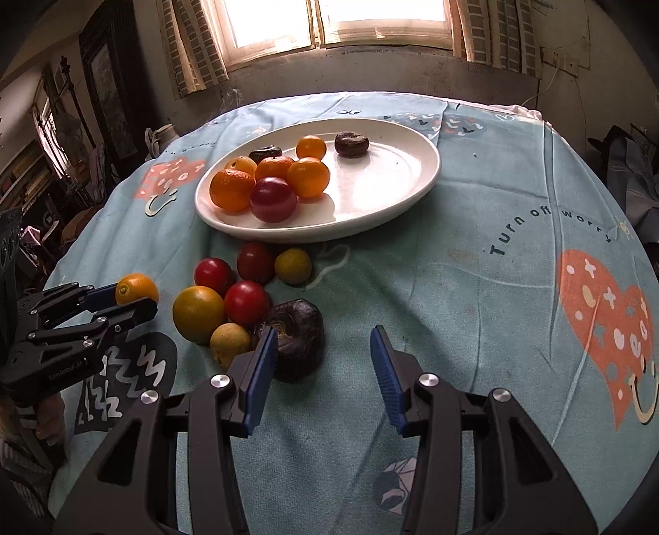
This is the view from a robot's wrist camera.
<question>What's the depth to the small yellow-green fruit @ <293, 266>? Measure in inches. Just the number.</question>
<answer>7</answer>
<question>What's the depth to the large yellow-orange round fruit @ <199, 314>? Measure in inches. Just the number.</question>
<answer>6</answer>
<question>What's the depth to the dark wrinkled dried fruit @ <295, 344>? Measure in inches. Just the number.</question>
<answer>5</answer>
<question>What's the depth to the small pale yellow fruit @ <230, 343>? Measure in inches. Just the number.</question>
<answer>5</answer>
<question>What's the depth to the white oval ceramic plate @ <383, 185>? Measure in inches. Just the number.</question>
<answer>9</answer>
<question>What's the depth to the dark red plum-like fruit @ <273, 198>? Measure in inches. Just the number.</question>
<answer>8</answer>
